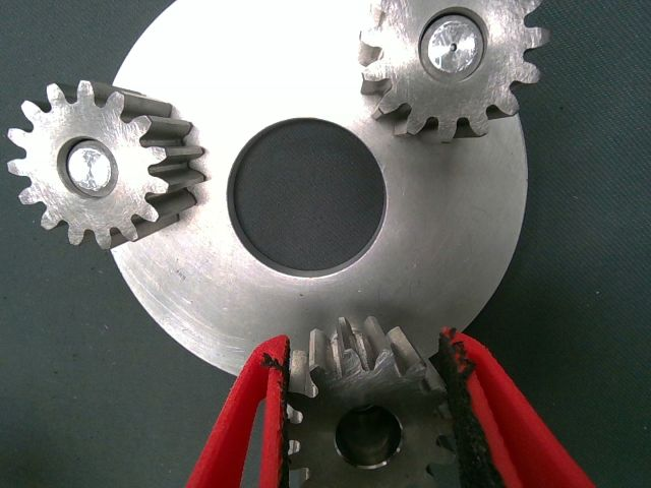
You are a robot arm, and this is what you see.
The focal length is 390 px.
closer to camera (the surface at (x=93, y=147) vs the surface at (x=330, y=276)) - The surface at (x=93, y=147).
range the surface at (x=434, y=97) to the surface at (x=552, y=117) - 6 cm.
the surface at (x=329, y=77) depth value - 12 cm.
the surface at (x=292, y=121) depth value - 12 cm.
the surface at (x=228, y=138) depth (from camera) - 12 cm.
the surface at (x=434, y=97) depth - 9 cm.
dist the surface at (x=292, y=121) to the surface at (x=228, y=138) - 2 cm.
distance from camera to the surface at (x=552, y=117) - 12 cm.
